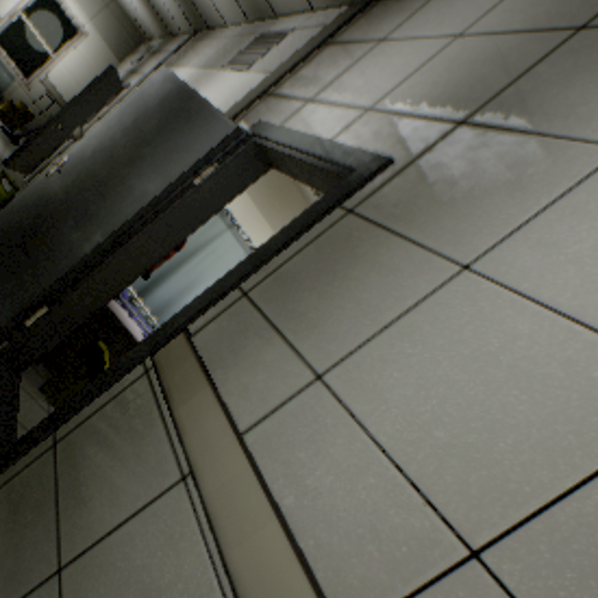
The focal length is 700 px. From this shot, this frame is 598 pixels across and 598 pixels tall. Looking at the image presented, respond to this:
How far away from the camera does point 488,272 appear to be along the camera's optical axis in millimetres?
1989

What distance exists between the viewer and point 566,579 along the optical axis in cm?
117

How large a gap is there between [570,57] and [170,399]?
1763 mm

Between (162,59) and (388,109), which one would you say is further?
(162,59)

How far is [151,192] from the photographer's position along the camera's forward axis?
4401 mm

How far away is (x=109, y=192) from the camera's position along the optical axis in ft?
15.3

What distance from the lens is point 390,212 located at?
2597 millimetres

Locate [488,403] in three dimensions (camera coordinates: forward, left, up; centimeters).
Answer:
(160, -39, -24)

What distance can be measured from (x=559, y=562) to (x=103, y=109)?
36.2ft

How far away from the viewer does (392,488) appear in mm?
1529

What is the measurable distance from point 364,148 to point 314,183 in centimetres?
52

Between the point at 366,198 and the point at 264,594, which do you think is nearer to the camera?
the point at 264,594

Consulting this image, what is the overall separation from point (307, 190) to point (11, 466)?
8793 mm

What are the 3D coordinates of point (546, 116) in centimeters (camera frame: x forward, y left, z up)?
(250, -73, 53)

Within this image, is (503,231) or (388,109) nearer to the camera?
(503,231)

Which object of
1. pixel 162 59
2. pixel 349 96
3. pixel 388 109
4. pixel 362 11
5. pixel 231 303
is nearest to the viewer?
pixel 231 303

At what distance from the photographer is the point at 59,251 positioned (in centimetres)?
449

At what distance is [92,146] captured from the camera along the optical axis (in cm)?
522

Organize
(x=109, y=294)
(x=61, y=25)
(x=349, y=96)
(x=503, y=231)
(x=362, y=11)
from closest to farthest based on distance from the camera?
(x=503, y=231) → (x=349, y=96) → (x=109, y=294) → (x=362, y=11) → (x=61, y=25)

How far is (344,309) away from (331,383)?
342 millimetres

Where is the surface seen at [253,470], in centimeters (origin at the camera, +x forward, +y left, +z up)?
(175, 12, -44)

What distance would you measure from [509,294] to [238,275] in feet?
4.15

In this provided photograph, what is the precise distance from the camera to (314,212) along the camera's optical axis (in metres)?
2.92
